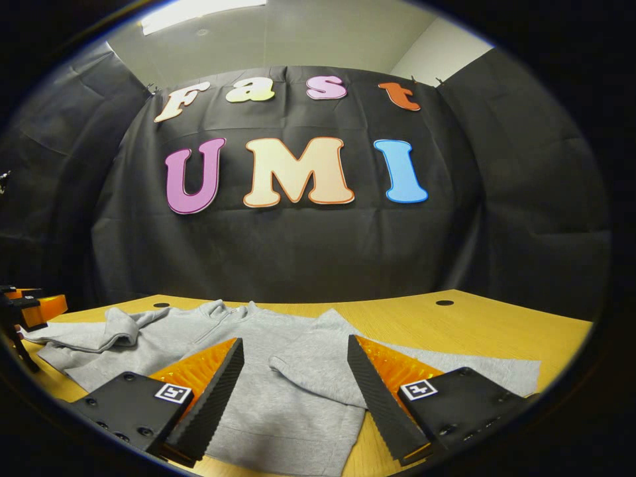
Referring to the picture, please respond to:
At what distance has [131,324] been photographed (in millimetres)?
259

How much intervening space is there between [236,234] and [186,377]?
67.7 centimetres

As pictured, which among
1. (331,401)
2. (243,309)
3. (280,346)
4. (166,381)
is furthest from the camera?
(243,309)

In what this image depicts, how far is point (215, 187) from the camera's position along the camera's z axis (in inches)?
27.33

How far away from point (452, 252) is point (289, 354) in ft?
2.511

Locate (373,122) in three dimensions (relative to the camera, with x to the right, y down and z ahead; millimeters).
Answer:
(266, -585, 798)

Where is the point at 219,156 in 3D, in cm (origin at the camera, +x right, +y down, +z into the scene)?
(-37.3, -36.8, 71.0)

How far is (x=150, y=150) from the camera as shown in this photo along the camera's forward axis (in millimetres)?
652

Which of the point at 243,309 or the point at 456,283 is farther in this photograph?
the point at 456,283

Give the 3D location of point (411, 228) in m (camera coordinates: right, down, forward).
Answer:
(0.349, -0.042, 0.741)

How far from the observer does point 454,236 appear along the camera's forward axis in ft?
2.453

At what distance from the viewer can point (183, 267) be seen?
68.5 cm

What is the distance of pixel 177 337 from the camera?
0.957ft

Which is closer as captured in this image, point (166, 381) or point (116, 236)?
point (166, 381)

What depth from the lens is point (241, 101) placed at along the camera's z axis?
74.5cm

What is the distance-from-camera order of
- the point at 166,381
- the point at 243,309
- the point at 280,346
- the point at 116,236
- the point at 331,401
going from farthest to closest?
the point at 116,236
the point at 243,309
the point at 280,346
the point at 331,401
the point at 166,381

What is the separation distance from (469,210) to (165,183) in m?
1.312

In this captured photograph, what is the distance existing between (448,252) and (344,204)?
48.3cm

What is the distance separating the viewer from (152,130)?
651 mm

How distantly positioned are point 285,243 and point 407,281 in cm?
47.3

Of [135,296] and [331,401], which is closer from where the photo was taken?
[331,401]

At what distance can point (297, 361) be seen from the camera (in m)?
0.276

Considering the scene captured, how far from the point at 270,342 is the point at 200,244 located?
53.3 centimetres
